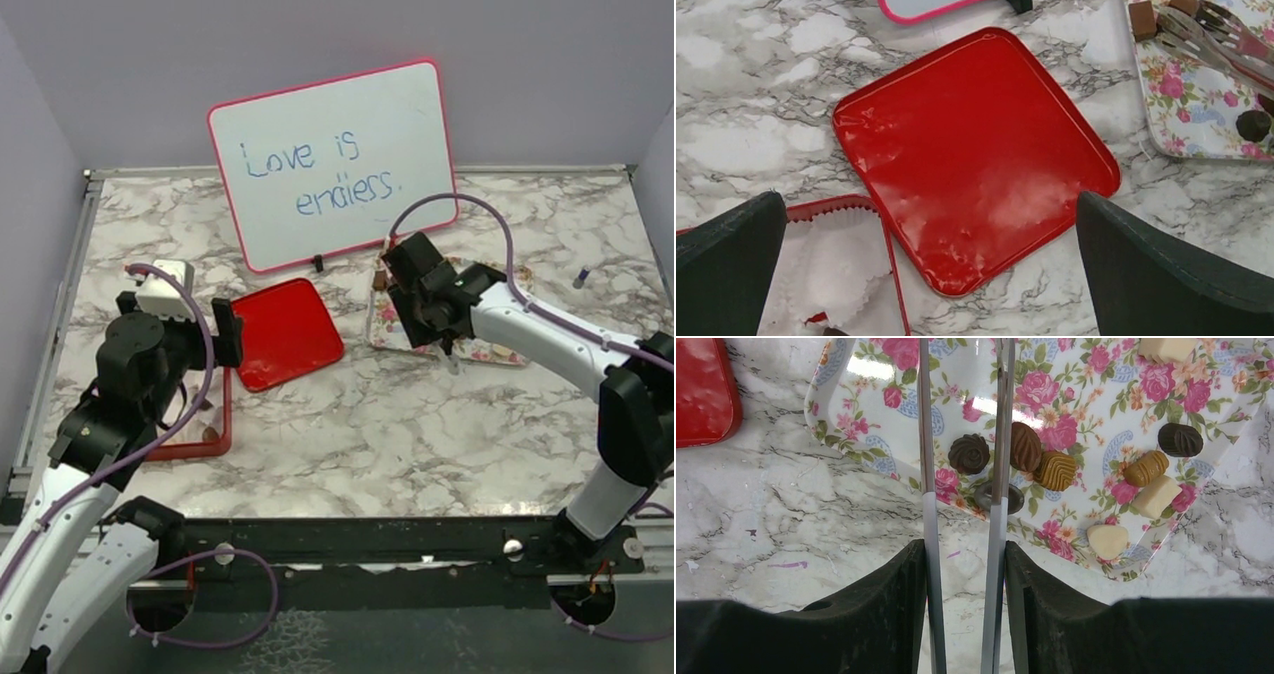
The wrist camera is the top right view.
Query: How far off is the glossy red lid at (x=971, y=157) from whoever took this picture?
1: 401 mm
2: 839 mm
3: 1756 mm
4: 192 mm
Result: 1
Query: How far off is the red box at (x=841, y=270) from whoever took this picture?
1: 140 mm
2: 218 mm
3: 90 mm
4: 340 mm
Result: 4
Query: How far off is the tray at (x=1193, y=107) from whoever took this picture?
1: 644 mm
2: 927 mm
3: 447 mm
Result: 3
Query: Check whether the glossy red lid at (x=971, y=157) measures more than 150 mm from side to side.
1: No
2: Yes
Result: 2
